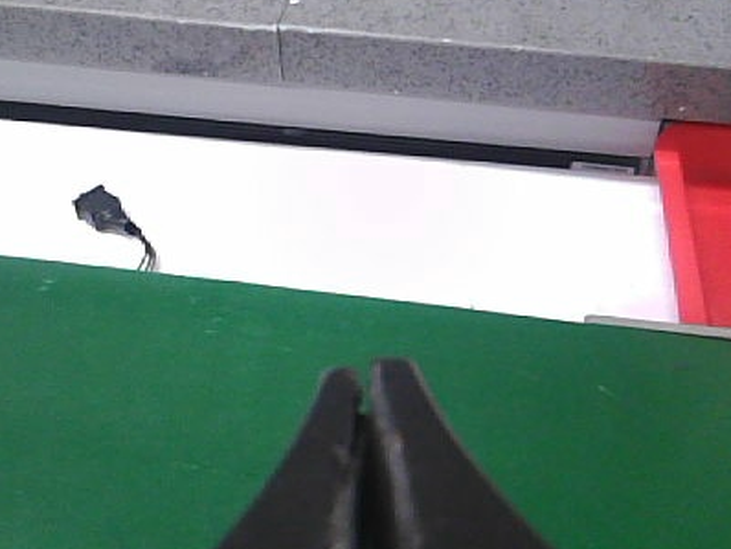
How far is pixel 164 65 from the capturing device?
0.527 m

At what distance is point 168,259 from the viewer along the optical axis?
512 millimetres

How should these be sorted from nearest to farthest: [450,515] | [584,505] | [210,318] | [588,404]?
1. [450,515]
2. [584,505]
3. [588,404]
4. [210,318]

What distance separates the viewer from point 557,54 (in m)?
0.484

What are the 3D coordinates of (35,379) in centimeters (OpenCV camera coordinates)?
(-13.4, 4.2, 37.5)

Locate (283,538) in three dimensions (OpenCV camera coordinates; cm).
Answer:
(-0.7, 2.1, 7.7)

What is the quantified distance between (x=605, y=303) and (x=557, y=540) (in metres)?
0.187

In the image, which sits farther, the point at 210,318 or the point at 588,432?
the point at 210,318

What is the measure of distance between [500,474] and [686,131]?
26.4 centimetres

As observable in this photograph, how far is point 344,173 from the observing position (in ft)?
1.829

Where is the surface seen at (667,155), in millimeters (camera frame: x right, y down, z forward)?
(176, -69, 524)

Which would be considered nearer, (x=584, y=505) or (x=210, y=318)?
(x=584, y=505)

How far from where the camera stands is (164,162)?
0.563 meters

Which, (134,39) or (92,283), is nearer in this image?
(92,283)

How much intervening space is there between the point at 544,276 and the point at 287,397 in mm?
194

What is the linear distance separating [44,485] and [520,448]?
17.9 centimetres

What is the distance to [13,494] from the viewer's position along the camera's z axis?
1.124ft

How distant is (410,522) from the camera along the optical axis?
3.13 inches

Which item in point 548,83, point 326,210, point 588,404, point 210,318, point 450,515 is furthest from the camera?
point 326,210

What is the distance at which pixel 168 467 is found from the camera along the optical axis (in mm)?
350

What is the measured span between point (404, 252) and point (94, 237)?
7.05 inches

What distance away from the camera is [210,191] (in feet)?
1.792

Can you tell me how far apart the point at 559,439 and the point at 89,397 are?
0.186 m
